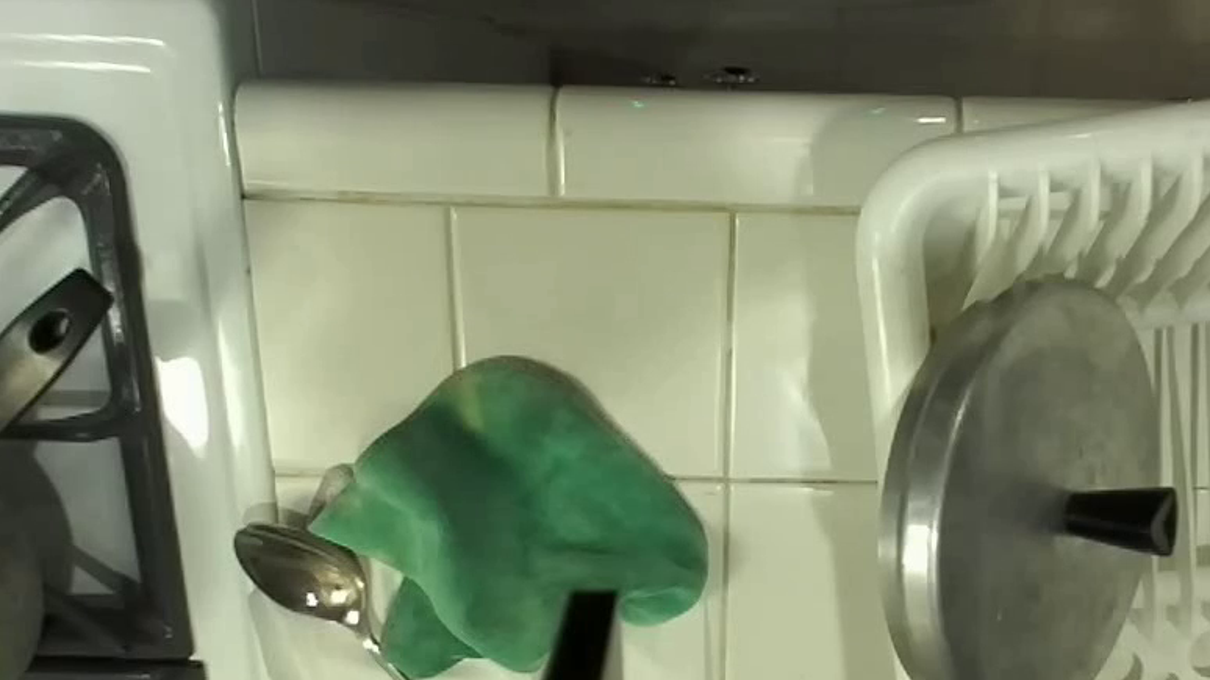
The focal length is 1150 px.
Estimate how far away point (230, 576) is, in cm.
50.5
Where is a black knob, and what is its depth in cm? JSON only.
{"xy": [1127, 519], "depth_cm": 36.6}
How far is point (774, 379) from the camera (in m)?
0.469
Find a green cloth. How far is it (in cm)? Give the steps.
Position in the image: (526, 507)
Edge pixels: (391, 600), (642, 449)
Span in the image = sqrt((642 - 391)^2 + (600 - 449)^2) = 293 px
Actual span: about 12.2 cm
Depth = focal length * actual span / span in the image = 1150 * 12.2 / 293 = 47.9 cm
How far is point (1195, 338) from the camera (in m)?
0.452
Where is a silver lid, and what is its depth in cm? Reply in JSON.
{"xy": [1035, 507], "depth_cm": 36.0}
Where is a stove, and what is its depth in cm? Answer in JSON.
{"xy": [180, 46], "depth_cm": 43.2}
